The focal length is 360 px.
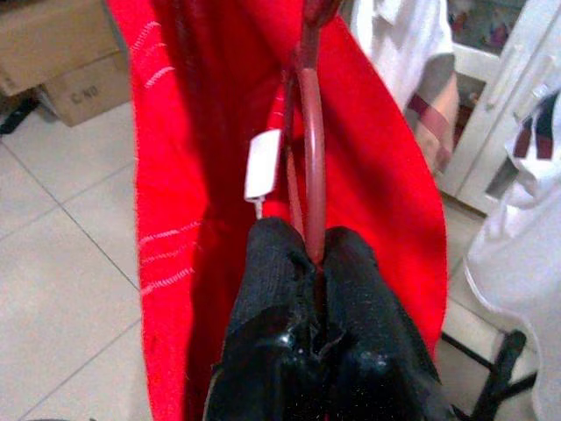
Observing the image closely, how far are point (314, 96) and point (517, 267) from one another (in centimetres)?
58.5

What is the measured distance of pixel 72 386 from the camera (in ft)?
2.755

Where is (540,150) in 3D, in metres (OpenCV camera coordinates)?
(0.351, -0.074, 0.469)

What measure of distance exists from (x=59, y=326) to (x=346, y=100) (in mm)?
1061

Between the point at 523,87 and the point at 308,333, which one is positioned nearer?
the point at 308,333

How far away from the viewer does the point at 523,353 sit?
882 mm

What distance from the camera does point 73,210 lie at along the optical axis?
1.190m

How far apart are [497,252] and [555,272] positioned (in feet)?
0.298

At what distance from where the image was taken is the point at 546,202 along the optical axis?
0.482 meters

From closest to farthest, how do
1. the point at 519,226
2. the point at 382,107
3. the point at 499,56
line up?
the point at 382,107, the point at 519,226, the point at 499,56

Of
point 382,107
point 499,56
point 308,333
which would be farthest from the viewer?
point 499,56

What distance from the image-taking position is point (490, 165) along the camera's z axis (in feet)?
3.240

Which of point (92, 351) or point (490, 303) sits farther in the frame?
point (92, 351)

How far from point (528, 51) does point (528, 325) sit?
60.1 centimetres

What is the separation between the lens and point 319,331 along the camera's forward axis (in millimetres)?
63

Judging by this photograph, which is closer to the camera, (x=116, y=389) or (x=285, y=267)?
(x=285, y=267)

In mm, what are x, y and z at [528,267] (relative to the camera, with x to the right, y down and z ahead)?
(371, 91, 520)

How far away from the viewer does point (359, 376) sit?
0.056 m

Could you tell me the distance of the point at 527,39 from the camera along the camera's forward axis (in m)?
0.763

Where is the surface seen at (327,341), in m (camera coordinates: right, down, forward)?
(0.008, 0.023, 0.061)

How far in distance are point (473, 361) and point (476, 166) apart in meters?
0.532

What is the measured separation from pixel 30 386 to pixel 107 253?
370 millimetres

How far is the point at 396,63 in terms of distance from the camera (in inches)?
15.45
